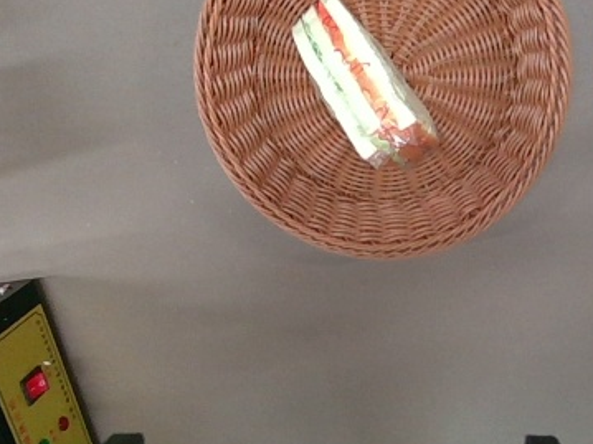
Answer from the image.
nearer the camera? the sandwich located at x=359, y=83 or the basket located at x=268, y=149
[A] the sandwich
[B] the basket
[A] the sandwich
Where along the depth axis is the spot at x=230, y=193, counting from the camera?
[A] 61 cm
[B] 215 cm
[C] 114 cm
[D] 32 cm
[A] 61 cm
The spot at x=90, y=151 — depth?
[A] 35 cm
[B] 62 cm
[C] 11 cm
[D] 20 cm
[B] 62 cm
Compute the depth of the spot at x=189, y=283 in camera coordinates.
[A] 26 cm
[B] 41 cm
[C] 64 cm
[C] 64 cm
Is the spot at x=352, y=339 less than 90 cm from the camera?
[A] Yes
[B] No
[A] Yes
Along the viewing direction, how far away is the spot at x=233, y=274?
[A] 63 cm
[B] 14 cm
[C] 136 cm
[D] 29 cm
[A] 63 cm
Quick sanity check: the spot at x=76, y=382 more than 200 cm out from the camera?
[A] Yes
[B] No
[B] No
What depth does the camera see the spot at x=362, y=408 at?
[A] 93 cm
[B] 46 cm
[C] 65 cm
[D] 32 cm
[C] 65 cm
